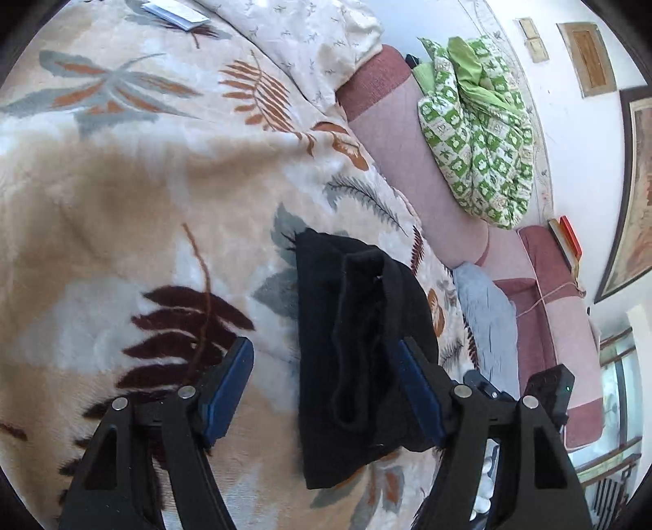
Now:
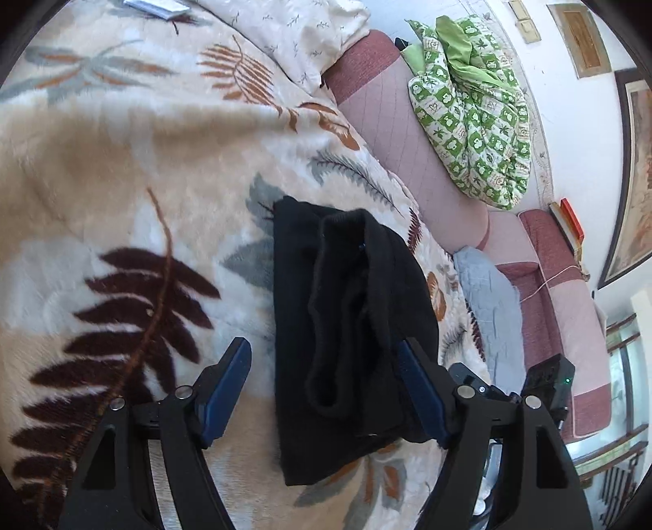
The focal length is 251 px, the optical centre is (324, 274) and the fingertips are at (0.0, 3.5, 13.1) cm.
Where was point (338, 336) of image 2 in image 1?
[355, 362]
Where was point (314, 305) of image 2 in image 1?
[337, 336]
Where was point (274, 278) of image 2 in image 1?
[299, 308]
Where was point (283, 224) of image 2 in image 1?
[307, 257]
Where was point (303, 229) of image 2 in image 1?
[325, 263]
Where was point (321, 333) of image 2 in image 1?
[341, 360]
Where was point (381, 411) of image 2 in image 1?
[389, 426]
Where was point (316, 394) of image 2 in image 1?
[337, 412]
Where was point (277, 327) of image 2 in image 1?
[301, 352]
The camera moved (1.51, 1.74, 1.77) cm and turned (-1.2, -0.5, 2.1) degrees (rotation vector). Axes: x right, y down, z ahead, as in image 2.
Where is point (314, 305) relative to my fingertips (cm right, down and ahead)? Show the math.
Match in image 1: (337, 336)
Lens distortion: small
Without the rotation = (337, 336) rotated by (1.2, 0.5, -2.1) degrees = (341, 330)
Shift in x = 341 - 314 = 27 px
Pixels from centre = 341 - 324 = 17 px
Depth = (focal length × move right - pixels from centre × move ahead) / shift = (251 × 1.51 - 17 × 1.77) / 27 = (379.01 - 30.09) / 27 = 348.92 / 27 = 12.9 cm
Right of the camera = (x - centre x) × depth / focal length = (314 - 324) × 12.9 / 251 = -0.5 cm
Down from the camera = (y - centre y) × depth / focal length = (305 - 274) × 12.9 / 251 = 1.6 cm
Offset = (right, down, depth) - fingertips = (-0.5, 1.6, 12.9) - (0.0, 3.5, 13.1) = (-0.5, -1.9, -0.2) cm
Would the fingertips close on that exact spot? no
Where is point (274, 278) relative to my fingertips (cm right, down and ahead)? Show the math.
Match in image 1: (299, 308)
Lens distortion: small
Without the rotation = (299, 308) rotated by (1.2, 0.5, -2.1) degrees = (302, 303)
Shift in x = 302 - 274 = 28 px
Pixels from centre = 302 - 324 = -22 px
Depth = (focal length × move right - pixels from centre × move ahead) / shift = (251 × 1.51 - (-22) × 1.77) / 28 = (379.01 - (-38.94)) / 28 = 417.95 / 28 = 14.9 cm
Right of the camera = (x - centre x) × depth / focal length = (274 - 324) × 14.9 / 251 = -3.0 cm
Down from the camera = (y - centre y) × depth / focal length = (278 - 274) × 14.9 / 251 = 0.2 cm
Offset = (right, down, depth) - fingertips = (-3.0, 0.2, 14.9) - (0.0, 3.5, 13.1) = (-3.0, -3.3, 1.8) cm
Would the fingertips close on that exact spot? no
